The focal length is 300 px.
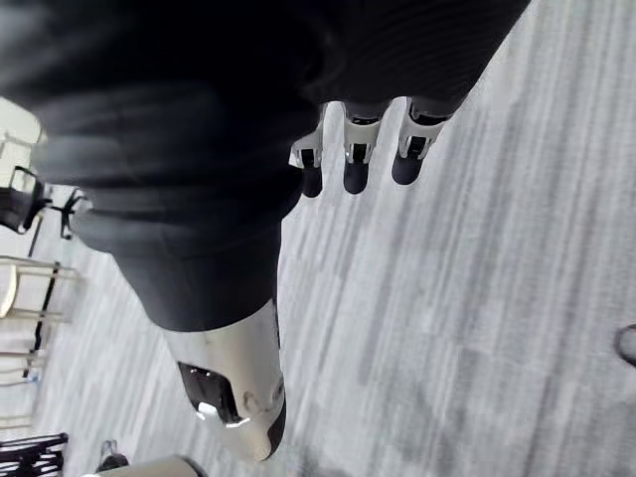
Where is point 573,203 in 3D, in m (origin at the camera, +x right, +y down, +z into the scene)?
(0.437, -0.079, 0.495)

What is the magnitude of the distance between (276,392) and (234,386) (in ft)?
0.058

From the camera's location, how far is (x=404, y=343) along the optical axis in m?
0.613

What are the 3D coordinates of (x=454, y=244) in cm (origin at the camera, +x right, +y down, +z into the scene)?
(28.6, -1.1, 59.5)

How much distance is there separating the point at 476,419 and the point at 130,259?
2.045 ft

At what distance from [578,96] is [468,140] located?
0.183 meters

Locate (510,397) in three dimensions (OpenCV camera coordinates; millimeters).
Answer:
(327, 241, 489)

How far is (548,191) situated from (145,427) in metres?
1.549

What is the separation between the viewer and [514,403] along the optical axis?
0.484 m

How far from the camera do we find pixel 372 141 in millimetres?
161

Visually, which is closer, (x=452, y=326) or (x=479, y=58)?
(x=479, y=58)

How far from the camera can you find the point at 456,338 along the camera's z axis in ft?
1.823

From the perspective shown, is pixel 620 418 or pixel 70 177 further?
pixel 620 418

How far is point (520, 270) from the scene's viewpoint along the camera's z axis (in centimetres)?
52.0

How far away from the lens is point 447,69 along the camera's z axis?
0.217 ft

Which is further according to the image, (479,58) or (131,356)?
(131,356)

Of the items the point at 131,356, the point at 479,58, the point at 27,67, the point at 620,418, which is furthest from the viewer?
the point at 131,356

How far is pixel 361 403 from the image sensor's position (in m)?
0.646

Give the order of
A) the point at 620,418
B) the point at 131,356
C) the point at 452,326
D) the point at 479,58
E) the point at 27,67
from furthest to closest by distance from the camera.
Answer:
the point at 131,356
the point at 452,326
the point at 620,418
the point at 479,58
the point at 27,67

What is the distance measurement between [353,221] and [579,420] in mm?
549

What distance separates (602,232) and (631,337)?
0.525 feet

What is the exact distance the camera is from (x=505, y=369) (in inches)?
19.72

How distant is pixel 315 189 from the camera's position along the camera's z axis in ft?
0.553
